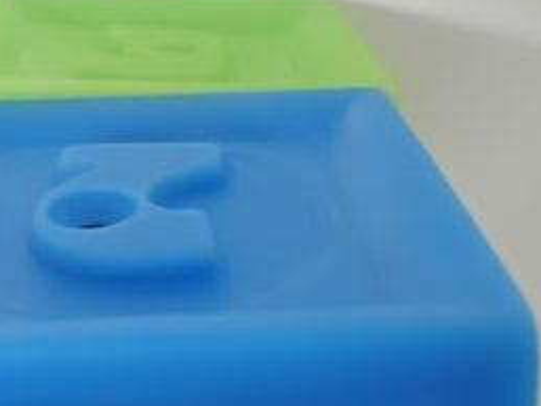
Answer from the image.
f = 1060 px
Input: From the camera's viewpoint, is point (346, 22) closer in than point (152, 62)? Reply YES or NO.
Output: NO
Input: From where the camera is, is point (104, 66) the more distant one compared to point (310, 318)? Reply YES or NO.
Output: YES
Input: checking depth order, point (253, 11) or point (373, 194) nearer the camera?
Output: point (373, 194)
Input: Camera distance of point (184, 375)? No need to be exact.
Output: 7 centimeters
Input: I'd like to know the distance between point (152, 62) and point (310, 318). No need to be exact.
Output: 7 centimeters
